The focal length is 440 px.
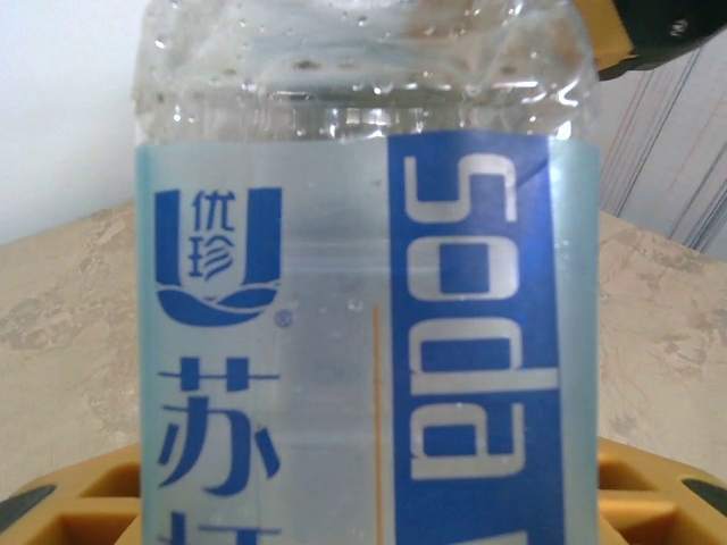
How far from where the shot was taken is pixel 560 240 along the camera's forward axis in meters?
0.054

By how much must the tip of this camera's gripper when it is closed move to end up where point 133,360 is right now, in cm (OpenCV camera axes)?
(-19.6, 4.4, 28.7)

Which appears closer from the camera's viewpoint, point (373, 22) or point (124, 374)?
point (373, 22)

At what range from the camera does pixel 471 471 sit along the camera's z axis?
50 millimetres

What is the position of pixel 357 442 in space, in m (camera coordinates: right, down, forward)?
(0.000, 0.020, 0.052)

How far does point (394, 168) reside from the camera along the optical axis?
0.055m

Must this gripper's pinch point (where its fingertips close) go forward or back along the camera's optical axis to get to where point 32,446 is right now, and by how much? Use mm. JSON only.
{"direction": "forward", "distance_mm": 225}

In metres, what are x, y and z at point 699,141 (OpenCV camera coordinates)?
(0.429, -0.162, 0.552)

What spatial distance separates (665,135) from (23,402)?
0.759 meters

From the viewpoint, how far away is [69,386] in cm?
35.7

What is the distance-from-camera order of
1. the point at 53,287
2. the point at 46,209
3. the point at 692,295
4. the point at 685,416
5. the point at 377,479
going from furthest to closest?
the point at 46,209 → the point at 692,295 → the point at 53,287 → the point at 685,416 → the point at 377,479

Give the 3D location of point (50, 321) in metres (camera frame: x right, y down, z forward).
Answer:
(-0.288, 0.049, 0.410)

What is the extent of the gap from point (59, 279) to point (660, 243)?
0.699 m

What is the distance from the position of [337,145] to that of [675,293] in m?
0.552

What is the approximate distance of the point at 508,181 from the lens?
5.5 centimetres

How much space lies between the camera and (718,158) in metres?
0.545

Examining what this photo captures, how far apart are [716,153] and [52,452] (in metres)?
0.755

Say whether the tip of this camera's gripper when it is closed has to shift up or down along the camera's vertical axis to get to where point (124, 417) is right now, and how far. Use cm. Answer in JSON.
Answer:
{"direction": "down", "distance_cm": 8.0}

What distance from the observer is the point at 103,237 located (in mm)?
512

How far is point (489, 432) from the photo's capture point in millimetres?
51

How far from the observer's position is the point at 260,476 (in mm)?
52

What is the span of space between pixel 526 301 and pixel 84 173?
0.615 meters

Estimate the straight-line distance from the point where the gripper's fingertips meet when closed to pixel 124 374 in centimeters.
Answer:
34.3

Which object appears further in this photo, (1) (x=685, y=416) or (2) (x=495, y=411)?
(1) (x=685, y=416)

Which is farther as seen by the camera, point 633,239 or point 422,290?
point 633,239

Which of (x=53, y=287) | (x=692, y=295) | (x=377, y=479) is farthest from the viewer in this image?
(x=692, y=295)
